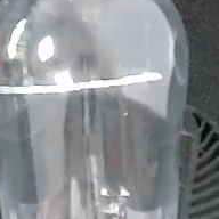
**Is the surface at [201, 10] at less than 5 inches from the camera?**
Nope.

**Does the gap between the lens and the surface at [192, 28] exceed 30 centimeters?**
Nope.

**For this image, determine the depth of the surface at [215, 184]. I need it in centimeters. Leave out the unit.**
10.6

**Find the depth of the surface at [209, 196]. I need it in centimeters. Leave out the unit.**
10.3

